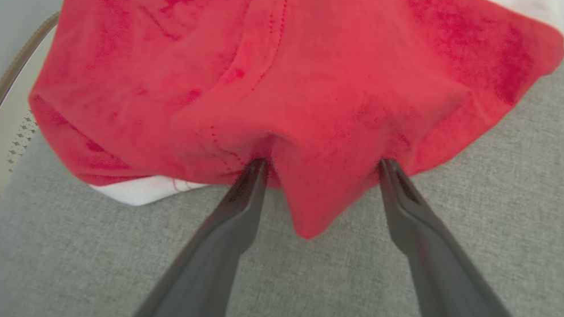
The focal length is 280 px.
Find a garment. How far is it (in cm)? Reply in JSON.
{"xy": [323, 63], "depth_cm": 8.2}
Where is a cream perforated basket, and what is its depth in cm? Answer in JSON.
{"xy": [6, 127], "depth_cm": 36.3}
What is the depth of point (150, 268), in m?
0.119
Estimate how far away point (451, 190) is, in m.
0.126
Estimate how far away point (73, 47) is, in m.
0.138
